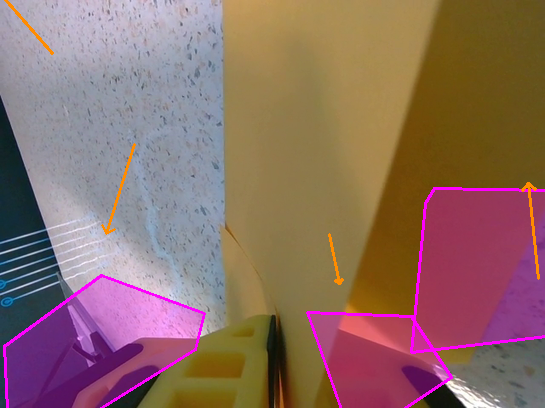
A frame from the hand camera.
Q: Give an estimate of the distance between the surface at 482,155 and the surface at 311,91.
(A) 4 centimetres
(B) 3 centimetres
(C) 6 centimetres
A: A
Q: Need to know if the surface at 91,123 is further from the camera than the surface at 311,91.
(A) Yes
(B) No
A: A
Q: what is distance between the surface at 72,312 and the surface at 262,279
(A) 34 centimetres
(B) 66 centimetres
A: B
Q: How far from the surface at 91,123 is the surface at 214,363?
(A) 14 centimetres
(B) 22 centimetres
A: B
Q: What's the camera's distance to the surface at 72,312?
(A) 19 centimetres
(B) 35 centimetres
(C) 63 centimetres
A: C
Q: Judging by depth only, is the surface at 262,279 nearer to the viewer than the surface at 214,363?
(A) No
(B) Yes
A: A
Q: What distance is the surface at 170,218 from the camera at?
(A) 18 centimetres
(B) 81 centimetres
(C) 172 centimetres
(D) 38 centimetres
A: A
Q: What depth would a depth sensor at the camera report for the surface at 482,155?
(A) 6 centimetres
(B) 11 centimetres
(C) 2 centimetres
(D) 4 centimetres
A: A
